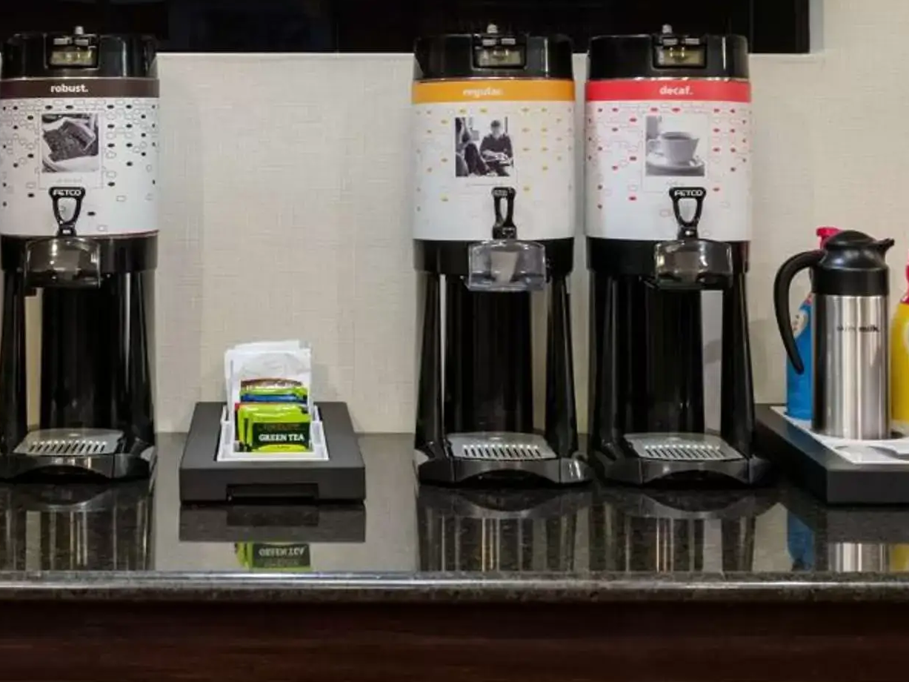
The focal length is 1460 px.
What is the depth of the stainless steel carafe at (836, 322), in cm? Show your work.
Edges: (841, 230), (839, 439)
Actual size ~ 22.1 cm
Apparent size = sqrt((841 - 839)**2 + (439 - 230)**2) = 209 px
Distance = focal length * actual size / apparent size = 1460 * 22.1 / 209 = 154.4 cm
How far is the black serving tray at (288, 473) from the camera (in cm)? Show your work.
Edges: (180, 459), (363, 459)
Actual size ~ 18.1 cm
Apparent size = 363 - 180 = 183 px
Distance = focal length * actual size / apparent size = 1460 * 18.1 / 183 = 144.4 cm
